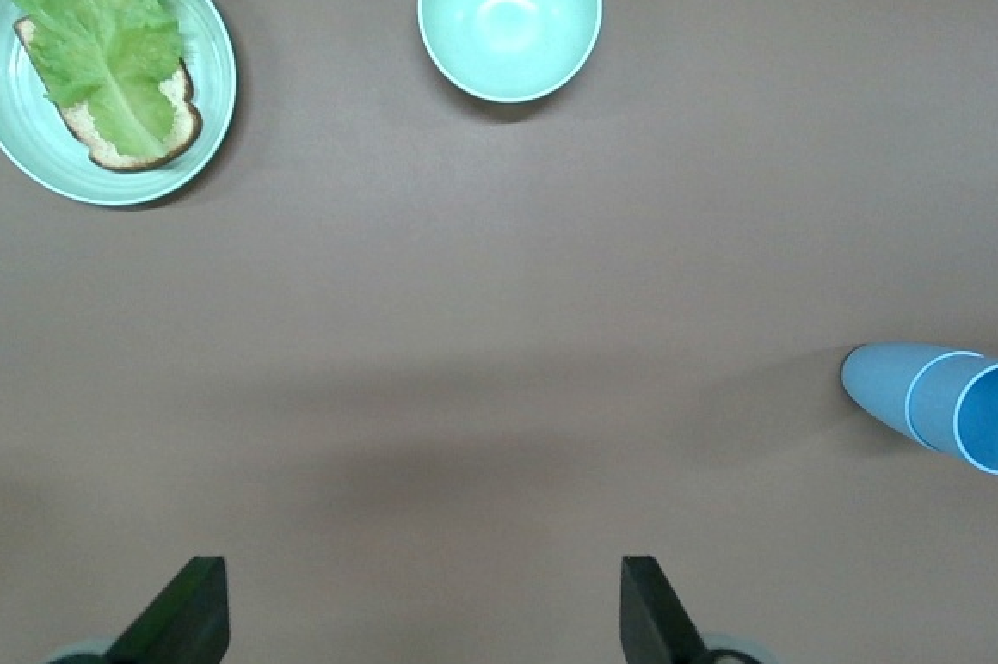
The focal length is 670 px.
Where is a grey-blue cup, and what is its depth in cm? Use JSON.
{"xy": [942, 396], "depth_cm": 45.9}
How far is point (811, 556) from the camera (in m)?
0.618
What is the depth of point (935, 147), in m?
0.568
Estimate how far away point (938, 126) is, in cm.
56.6
